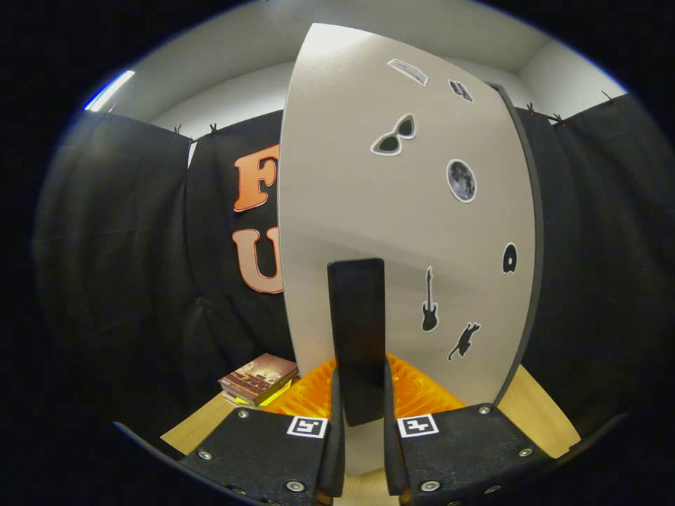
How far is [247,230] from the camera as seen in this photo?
0.928 metres

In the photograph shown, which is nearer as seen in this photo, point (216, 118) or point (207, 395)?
point (207, 395)

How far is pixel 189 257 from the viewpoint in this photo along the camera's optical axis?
1.002 meters

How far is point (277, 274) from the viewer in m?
0.892

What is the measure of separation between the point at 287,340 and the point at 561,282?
47.41 inches

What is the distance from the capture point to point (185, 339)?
2.935 ft

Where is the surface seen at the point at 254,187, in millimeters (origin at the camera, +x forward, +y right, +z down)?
(916, -361, -320)

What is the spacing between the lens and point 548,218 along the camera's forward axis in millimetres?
640

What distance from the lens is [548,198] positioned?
631mm

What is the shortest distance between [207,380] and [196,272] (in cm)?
64.9

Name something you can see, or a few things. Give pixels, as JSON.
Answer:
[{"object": "shoe cabinet", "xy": [401, 211]}, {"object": "light wooden table", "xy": [535, 411]}]

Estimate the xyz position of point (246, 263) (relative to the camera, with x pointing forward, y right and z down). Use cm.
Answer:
(93.4, -39.2, 5.0)

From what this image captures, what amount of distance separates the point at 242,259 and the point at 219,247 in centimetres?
15.9

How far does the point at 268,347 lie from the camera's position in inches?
36.27

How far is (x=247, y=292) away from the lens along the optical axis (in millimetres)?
940

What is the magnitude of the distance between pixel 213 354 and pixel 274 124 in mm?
1305
